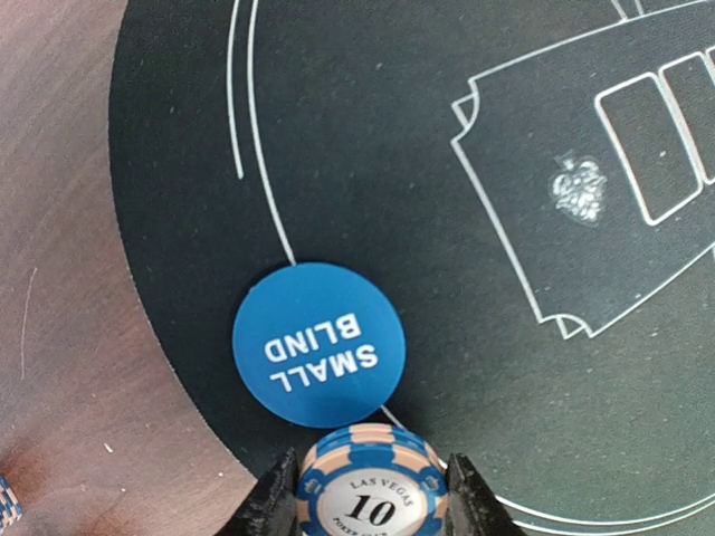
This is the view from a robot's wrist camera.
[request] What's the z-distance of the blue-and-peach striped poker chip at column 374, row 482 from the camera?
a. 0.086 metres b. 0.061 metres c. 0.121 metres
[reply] a. 0.086 metres
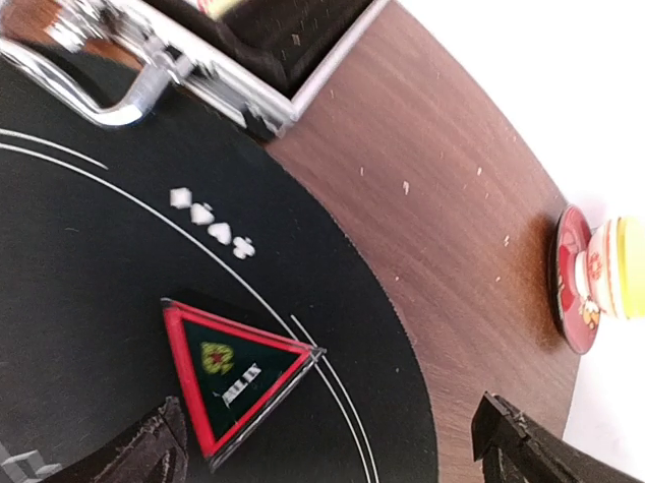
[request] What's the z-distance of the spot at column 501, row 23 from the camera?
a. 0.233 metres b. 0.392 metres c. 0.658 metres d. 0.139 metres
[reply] a. 0.233 metres
